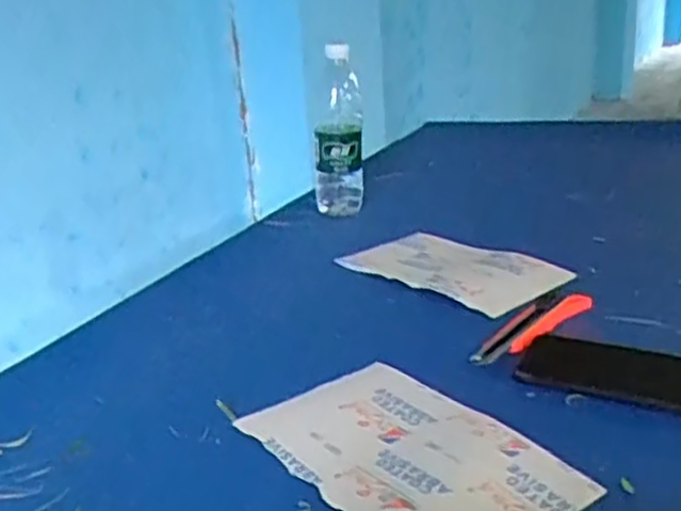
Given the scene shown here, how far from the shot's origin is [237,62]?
7.228ft

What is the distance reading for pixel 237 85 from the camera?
222.8cm

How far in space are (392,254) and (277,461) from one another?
43.7cm

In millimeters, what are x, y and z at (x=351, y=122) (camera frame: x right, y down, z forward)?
(15, -183, 1062)

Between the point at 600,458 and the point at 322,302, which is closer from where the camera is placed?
the point at 600,458

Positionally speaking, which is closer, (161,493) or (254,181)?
(161,493)

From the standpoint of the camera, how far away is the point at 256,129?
233.6cm

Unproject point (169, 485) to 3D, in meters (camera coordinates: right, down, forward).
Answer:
(-0.116, 0.157, 0.525)

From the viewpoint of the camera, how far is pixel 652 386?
2.085 feet

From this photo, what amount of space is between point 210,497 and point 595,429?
0.896 ft

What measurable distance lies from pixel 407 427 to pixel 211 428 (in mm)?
148

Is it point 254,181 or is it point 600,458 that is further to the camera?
point 254,181

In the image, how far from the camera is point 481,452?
1.714 ft

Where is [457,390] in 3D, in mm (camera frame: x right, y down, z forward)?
(92, 107, 609)

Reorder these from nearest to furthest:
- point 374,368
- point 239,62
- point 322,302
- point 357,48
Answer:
1. point 374,368
2. point 322,302
3. point 239,62
4. point 357,48

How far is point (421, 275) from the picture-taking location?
2.779 feet

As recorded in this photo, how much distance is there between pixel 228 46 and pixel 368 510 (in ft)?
6.22

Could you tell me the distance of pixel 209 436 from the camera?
57.1cm

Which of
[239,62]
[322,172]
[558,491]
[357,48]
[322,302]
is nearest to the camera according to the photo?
[558,491]

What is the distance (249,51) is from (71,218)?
0.69 metres

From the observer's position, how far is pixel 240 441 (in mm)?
565

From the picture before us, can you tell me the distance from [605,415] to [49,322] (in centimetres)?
161.6

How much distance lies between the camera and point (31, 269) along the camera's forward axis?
1.87 metres
